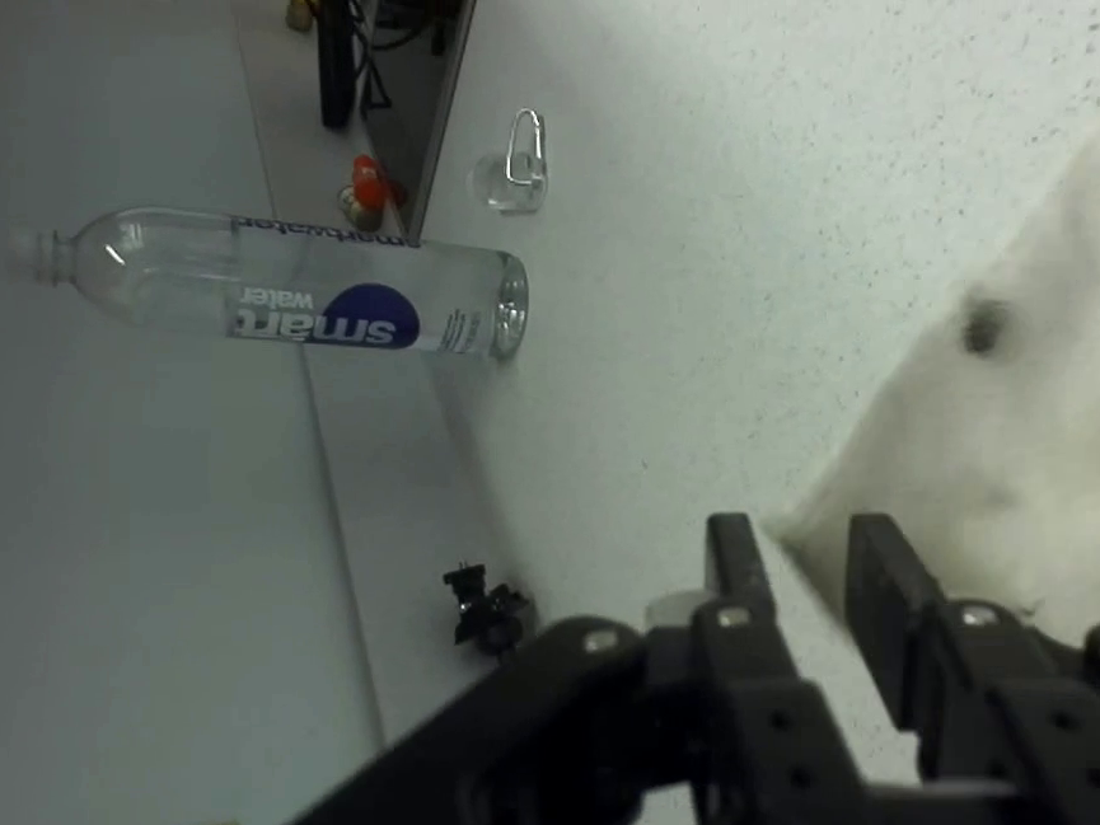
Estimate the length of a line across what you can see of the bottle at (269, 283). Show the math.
Real size ≈ 7.0 cm
Endpoints: (264, 337), (276, 221)
Apparent size = √((276 − 264)² + (337 − 221)²) = 117 px
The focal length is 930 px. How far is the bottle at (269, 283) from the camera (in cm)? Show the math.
Distance from the camera = focal length × real size / apparent size = 930 × 7.0 / 117 = 55.6 cm
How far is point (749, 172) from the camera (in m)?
0.41
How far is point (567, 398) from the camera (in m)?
0.57
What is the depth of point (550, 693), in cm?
10.9
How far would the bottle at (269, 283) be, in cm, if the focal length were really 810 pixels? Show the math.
Distance from the camera = focal length × real size / apparent size = 810 × 7.0 / 117 = 48.5 cm
